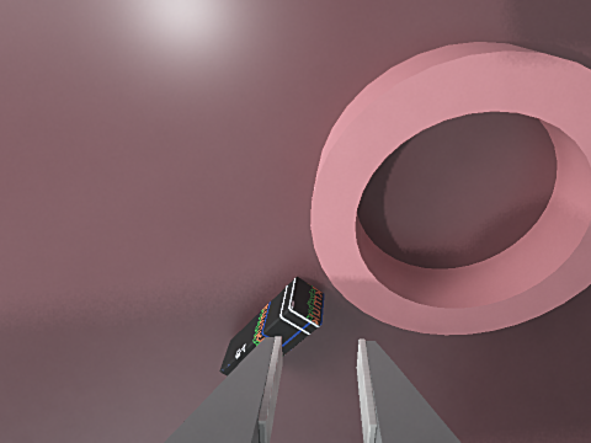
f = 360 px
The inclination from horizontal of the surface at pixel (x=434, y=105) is 0 deg.
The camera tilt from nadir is 33 deg.
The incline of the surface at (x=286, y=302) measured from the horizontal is 89 deg.
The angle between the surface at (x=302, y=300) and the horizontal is 90 deg.
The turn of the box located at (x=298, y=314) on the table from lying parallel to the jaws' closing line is 53 deg.
